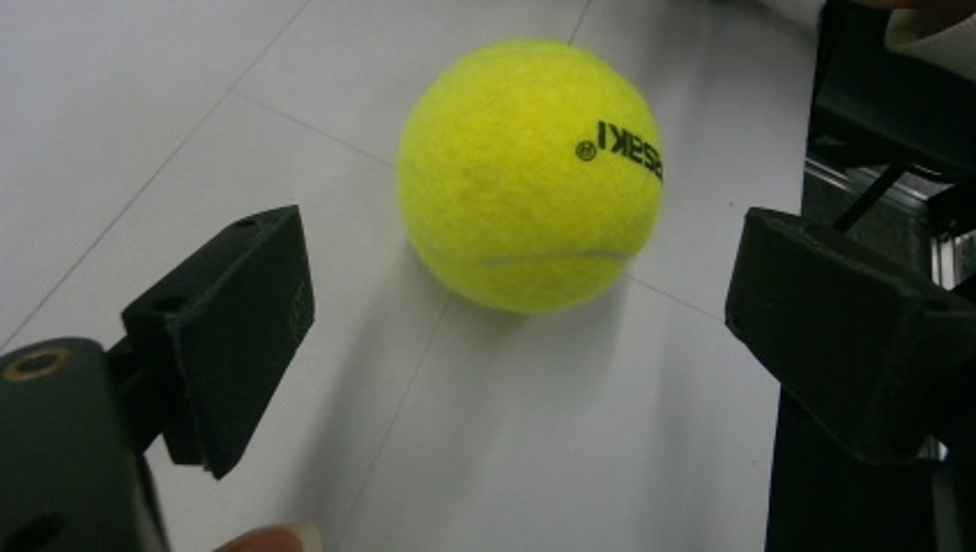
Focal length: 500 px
- width of the tennis ball near (530, 171) (mm): 60
- lens-to-tennis ball near (530, 171) distance (mm): 99
